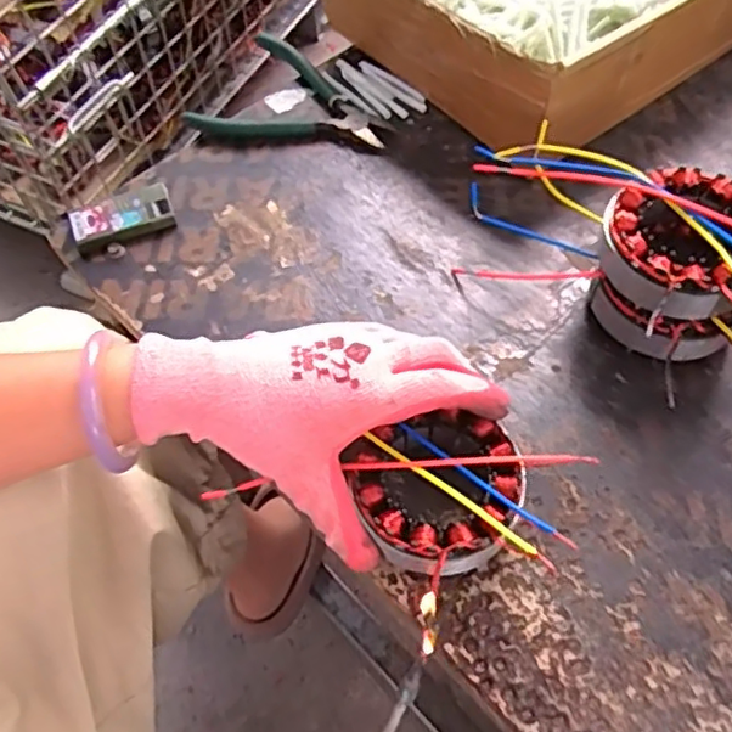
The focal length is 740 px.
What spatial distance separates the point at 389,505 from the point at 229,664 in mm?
621

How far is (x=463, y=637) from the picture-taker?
36.3 cm

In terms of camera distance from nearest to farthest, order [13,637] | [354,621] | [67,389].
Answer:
[67,389]
[13,637]
[354,621]

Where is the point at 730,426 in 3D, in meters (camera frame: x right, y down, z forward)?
(0.205, 0.034, 0.418)

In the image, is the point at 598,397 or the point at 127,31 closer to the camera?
the point at 598,397

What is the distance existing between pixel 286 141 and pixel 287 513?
0.367 meters

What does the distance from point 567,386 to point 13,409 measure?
0.965 ft

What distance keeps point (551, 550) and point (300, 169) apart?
0.310 metres

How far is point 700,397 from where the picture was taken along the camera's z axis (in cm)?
42.7

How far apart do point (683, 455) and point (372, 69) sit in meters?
0.361

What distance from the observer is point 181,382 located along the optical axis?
33.5 cm

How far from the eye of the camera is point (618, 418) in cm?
42.3

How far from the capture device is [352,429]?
34.8cm

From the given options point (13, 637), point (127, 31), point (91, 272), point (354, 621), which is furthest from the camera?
point (127, 31)

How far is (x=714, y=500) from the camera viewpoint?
0.395 m

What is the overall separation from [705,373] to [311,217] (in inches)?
10.61

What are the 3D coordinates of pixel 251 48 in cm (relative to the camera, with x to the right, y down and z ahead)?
(-19.5, -53.9, 125.7)

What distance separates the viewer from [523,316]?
460mm

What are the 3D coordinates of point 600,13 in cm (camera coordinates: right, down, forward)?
(16.3, -24.5, 51.7)

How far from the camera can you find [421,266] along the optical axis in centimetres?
48.1

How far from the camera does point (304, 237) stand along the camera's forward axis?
0.498 m

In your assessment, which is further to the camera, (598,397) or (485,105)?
(485,105)

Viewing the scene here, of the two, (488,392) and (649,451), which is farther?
(649,451)
